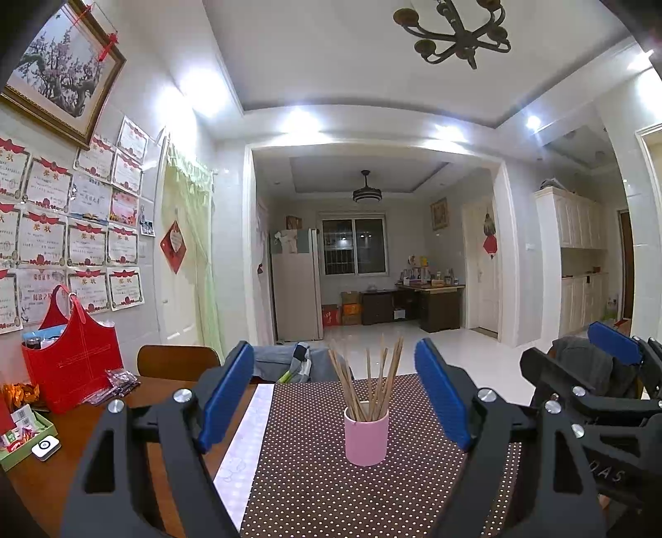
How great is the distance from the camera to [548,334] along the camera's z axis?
2392 mm

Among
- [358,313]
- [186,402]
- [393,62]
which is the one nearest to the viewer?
[186,402]

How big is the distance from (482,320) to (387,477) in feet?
12.75

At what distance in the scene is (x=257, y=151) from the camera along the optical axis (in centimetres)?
235.8

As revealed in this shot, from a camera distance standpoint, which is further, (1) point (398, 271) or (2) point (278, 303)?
(1) point (398, 271)

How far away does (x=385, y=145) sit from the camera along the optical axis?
7.879 ft

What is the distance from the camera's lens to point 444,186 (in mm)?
4026

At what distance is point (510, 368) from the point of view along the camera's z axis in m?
1.94

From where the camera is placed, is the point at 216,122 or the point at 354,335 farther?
the point at 354,335

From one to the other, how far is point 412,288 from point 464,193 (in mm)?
1845

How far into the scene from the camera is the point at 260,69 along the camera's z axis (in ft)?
4.63

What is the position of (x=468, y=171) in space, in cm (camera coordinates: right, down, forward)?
(209.6, -162.5, 330.5)

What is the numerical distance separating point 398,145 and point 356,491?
2.79 metres

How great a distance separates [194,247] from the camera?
6.629 ft

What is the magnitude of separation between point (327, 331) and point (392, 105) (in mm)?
3547

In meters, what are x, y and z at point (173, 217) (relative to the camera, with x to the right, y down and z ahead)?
(-1.232, -0.454, 1.662)

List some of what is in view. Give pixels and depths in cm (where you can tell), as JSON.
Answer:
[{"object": "brown dotted mat", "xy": [315, 488], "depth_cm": 31.4}, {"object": "pink cup", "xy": [366, 435], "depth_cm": 36.5}, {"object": "wooden table", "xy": [54, 488]}, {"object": "red bag", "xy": [73, 360]}, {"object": "green box", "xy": [25, 439]}]

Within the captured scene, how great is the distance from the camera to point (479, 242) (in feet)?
11.45
